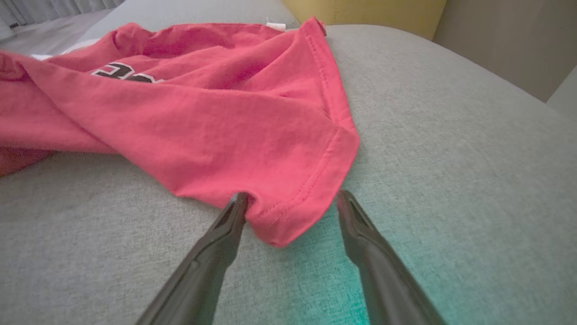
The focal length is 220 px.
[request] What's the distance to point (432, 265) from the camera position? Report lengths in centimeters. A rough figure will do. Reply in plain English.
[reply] In this image, the depth of point (432, 265) is roughly 11cm.
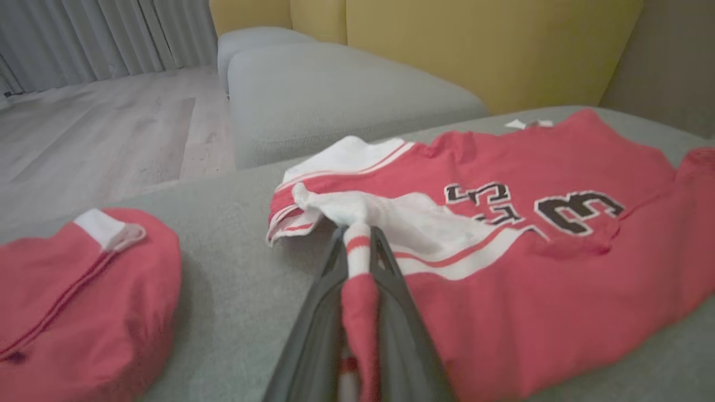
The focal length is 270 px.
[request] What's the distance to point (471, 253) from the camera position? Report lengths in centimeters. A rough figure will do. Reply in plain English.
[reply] In this image, the depth of point (471, 253) is roughly 16cm.
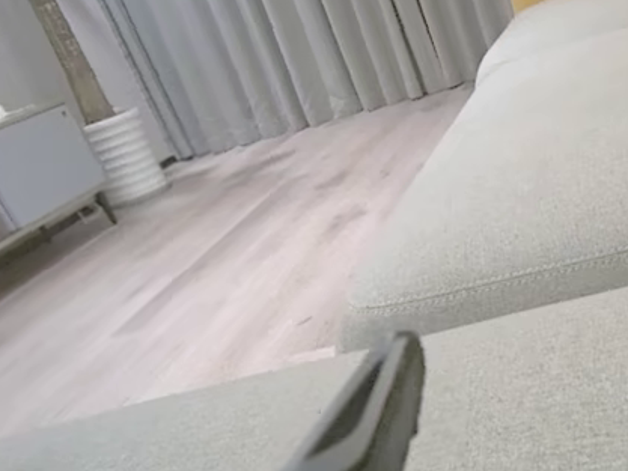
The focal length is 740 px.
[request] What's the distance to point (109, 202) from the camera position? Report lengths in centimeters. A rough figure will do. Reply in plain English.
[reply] In this image, the depth of point (109, 202) is roughly 345cm.
